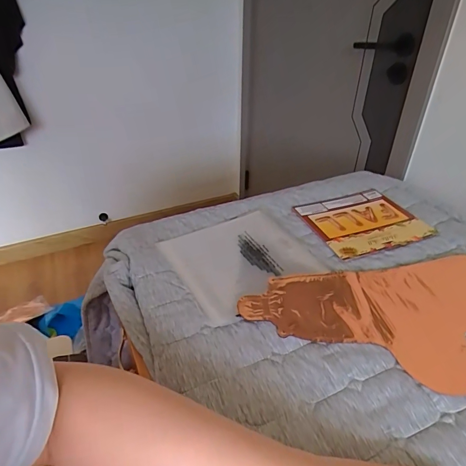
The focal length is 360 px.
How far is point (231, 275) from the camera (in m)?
0.571
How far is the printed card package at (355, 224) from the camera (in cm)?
66.7
